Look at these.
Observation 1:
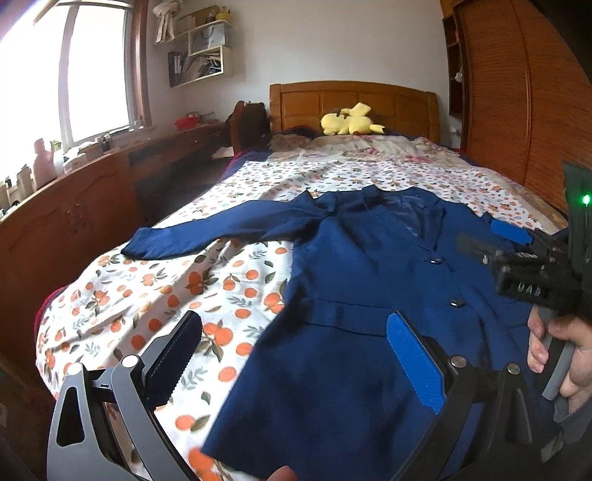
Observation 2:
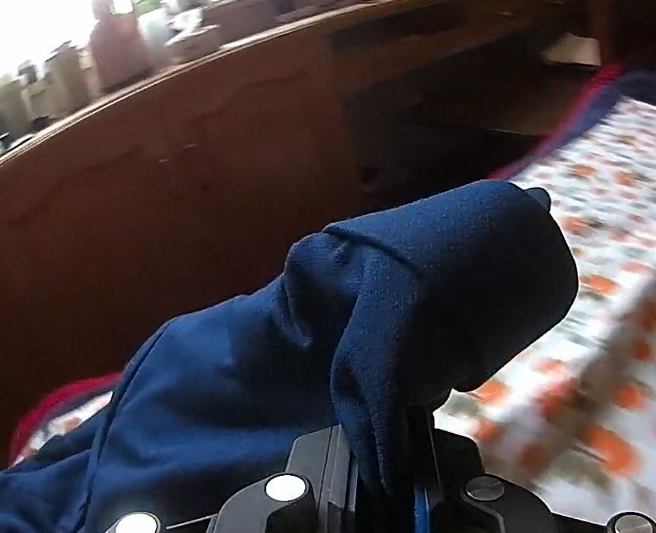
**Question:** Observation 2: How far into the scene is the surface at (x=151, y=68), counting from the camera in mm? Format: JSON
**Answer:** {"result_mm": 1021}

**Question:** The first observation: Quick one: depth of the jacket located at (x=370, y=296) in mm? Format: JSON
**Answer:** {"result_mm": 298}

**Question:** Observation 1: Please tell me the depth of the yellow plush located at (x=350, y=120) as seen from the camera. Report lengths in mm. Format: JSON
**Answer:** {"result_mm": 1500}

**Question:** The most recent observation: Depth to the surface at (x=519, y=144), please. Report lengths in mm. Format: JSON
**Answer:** {"result_mm": 960}

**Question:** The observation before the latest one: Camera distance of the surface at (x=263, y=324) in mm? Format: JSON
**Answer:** {"result_mm": 278}

